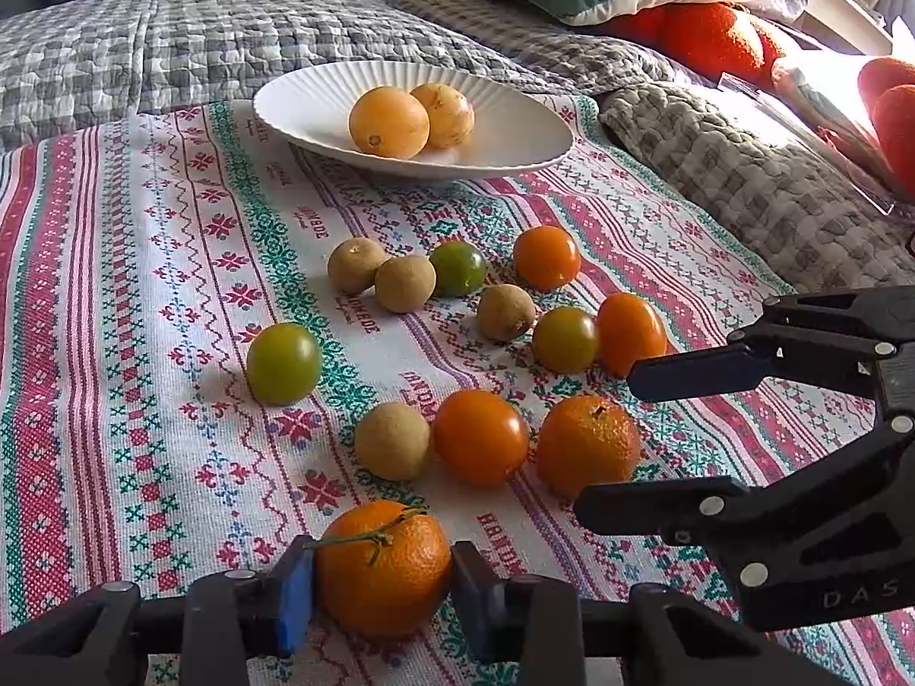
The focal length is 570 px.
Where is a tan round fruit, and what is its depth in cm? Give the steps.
Location: (393, 434)
Edges: (382, 478), (401, 402)
Apparent size = sqrt((401 - 382)**2 + (478 - 402)**2) = 78 px
True size ~ 2.6 cm
Depth = focal length * true size / apparent size = 570 * 2.6 / 78 = 19.0 cm
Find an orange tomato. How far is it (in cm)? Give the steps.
Location: (482, 437)
Edges: (443, 401), (515, 472)
Apparent size = sqrt((515 - 443)**2 + (472 - 401)**2) = 101 px
True size ~ 3.4 cm
Depth = focal length * true size / apparent size = 570 * 3.4 / 101 = 19.2 cm
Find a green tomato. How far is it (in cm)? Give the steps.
Location: (283, 355)
Edges: (283, 322), (283, 405)
Apparent size = 405 - 322 = 83 px
True size ~ 3.0 cm
Depth = focal length * true size / apparent size = 570 * 3.0 / 83 = 20.6 cm
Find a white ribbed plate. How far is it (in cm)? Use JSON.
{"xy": [305, 105], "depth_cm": 34.4}
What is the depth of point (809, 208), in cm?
31.4
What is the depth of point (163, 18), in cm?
41.7
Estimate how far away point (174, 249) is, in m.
0.263
